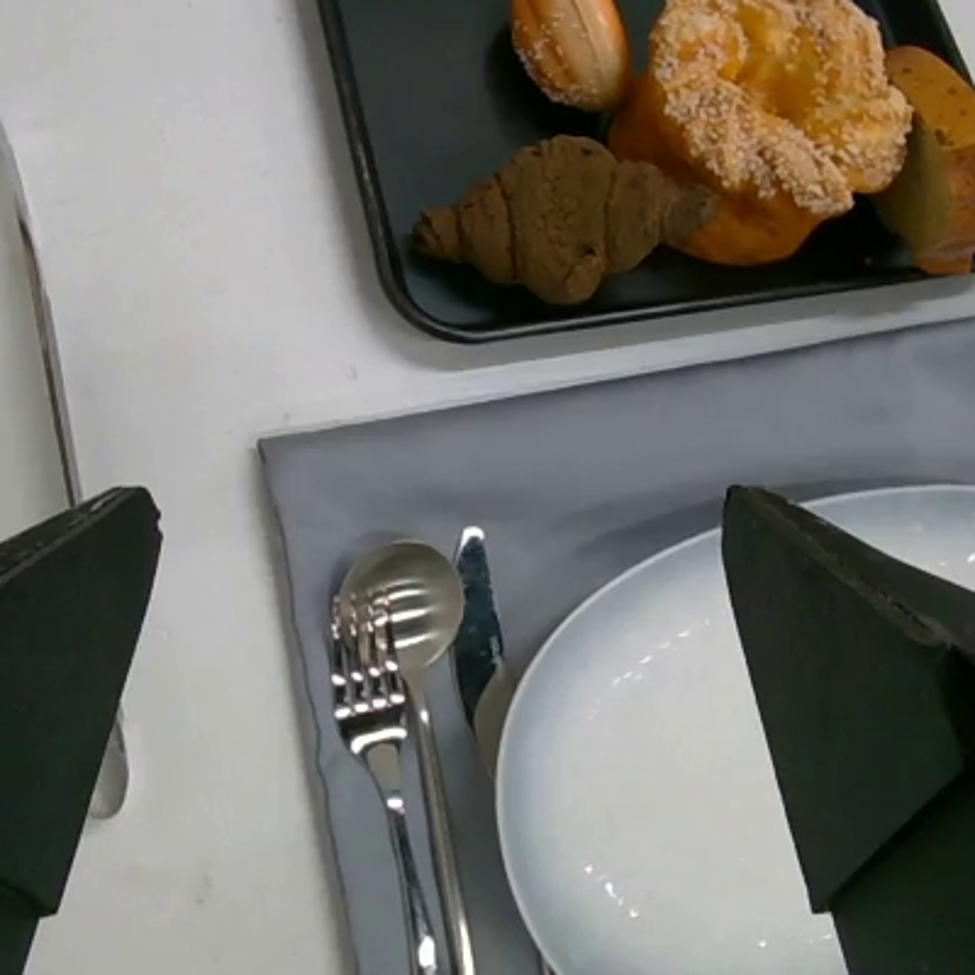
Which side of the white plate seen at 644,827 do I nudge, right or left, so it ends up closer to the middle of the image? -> right
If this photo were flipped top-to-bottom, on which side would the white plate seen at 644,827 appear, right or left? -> right
